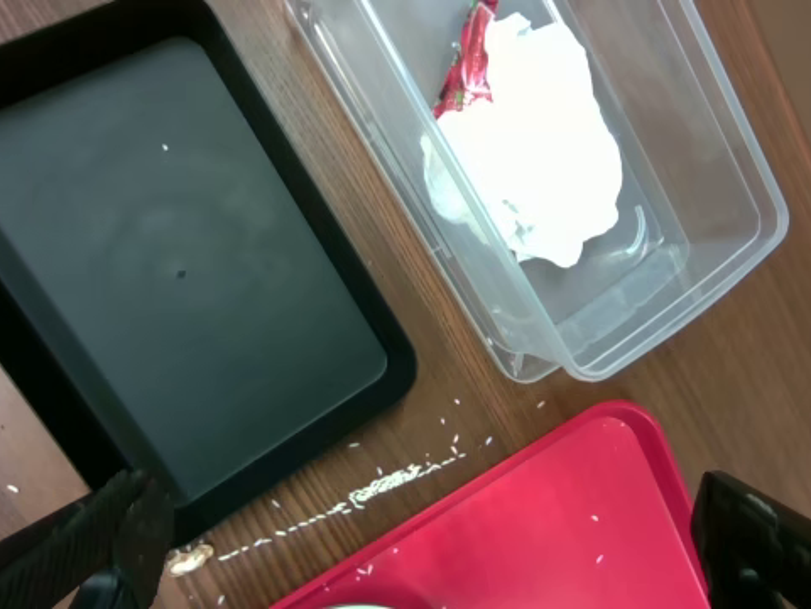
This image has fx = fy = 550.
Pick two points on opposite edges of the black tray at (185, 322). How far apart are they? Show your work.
Physical size ≈ 27.7 cm
Edge pixels: (10, 43), (271, 482)
Apparent size = sqrt((271 - 10)^2 + (482 - 43)^2) = 511 px
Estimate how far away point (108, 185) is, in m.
0.32
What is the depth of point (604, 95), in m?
0.41
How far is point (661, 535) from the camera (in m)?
0.43
